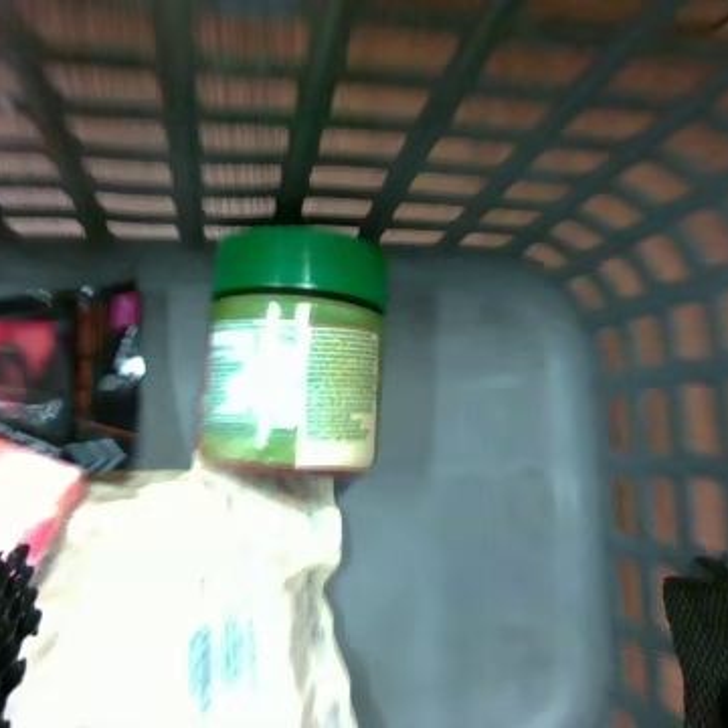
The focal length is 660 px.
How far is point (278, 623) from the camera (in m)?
0.236
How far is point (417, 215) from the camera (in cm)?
25.1
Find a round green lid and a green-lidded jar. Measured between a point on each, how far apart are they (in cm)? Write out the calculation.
Round green lid: pixel (306, 259), depth ≈ 21.5 cm
Green-lidded jar: pixel (294, 367), depth ≈ 21.4 cm
Gap across the image ≈ 3.5 cm
Depth gap = 21.5 − 21.4 = 0.1 cm
Straight-line distance = √(gap across the image² + depth gap²) = √(3.5² + 0.1²) = 3.5 cm
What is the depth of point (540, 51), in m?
0.160
